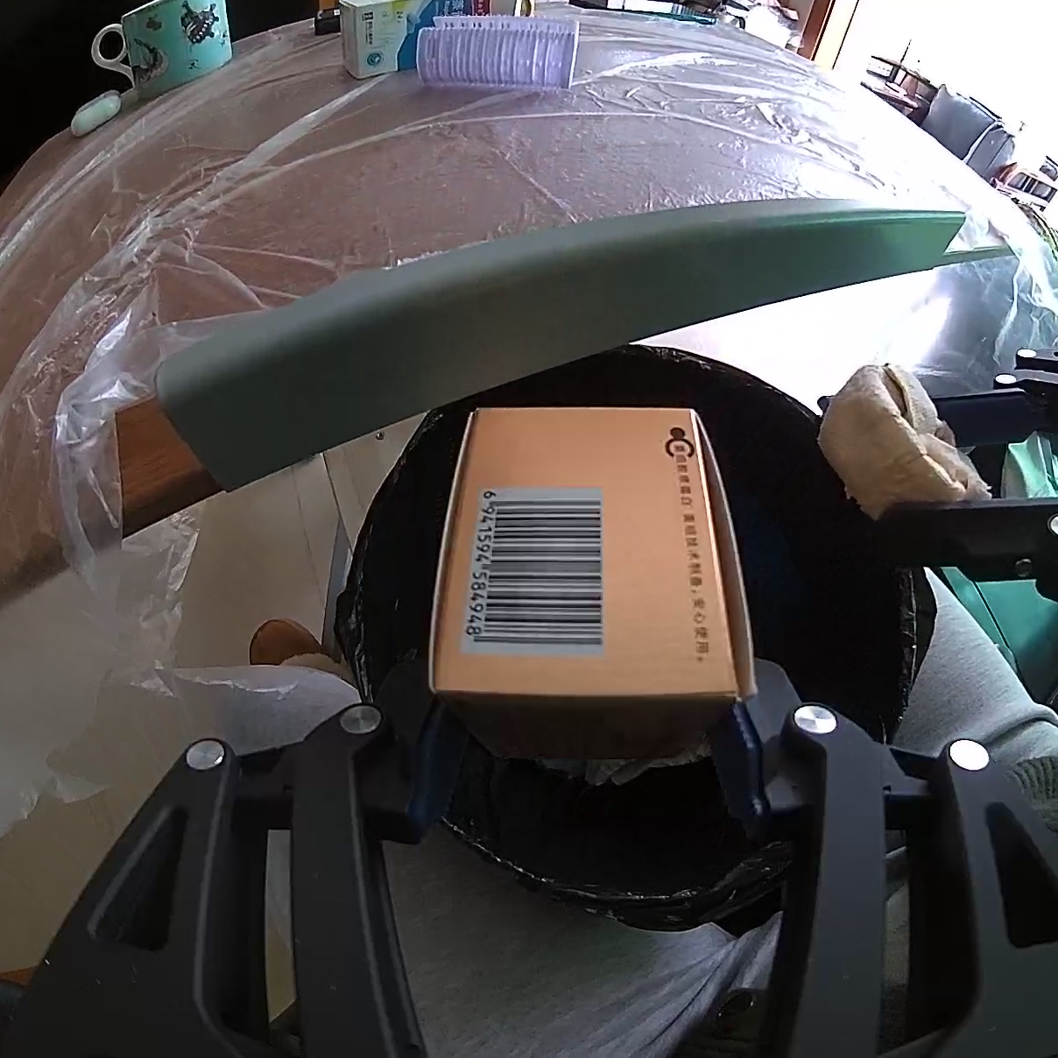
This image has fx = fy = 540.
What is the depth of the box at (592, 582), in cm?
8.7
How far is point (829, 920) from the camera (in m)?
0.042
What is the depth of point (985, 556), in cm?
10.3
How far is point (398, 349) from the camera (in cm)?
10.4
